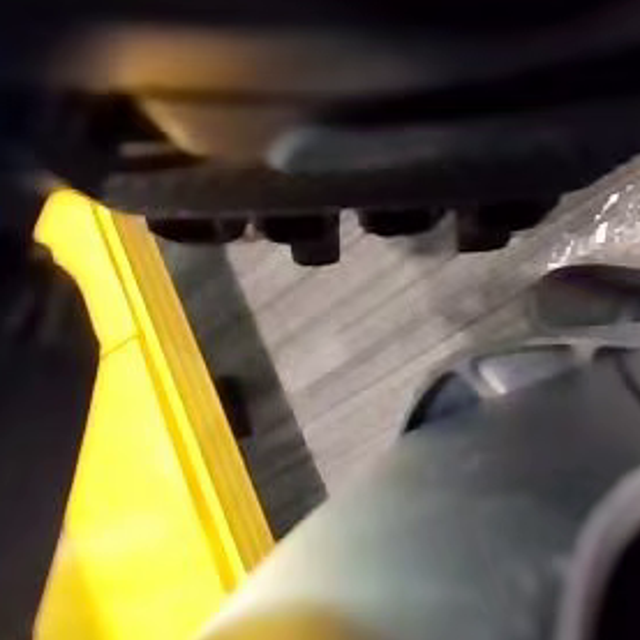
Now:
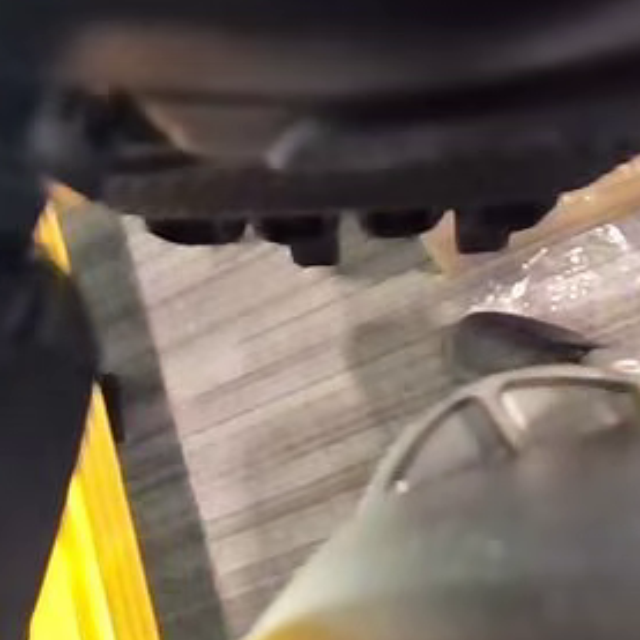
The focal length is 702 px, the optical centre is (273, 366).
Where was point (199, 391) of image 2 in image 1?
[310, 381]
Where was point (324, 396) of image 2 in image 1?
[422, 370]
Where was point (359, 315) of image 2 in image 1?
[441, 290]
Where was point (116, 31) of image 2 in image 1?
on the gripper
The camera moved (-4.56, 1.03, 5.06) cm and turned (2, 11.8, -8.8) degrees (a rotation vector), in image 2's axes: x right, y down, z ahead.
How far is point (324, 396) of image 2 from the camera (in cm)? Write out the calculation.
In image 1: (422, 370)
Lens distortion: small
With the camera's turn undone = (422, 370) rotated by (-2, -11.8, 8.8) degrees = (272, 405)
Shift in x = 272 - 324 = -52 px
Pixels from centre = 272 - 273 = -1 px
Depth = (focal length * move right - pixels from centre * move ahead) / shift = (702 * (-4.56) - (-1) * 5.06) / (-52) = (-3201.12 - (-5.06)) / (-52) = -3196.06 / (-52) = 61.5 cm
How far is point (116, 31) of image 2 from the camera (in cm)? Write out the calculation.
In image 1: it moves with the camera, so can't triangulate
Estimated depth ≈ 4.8 cm
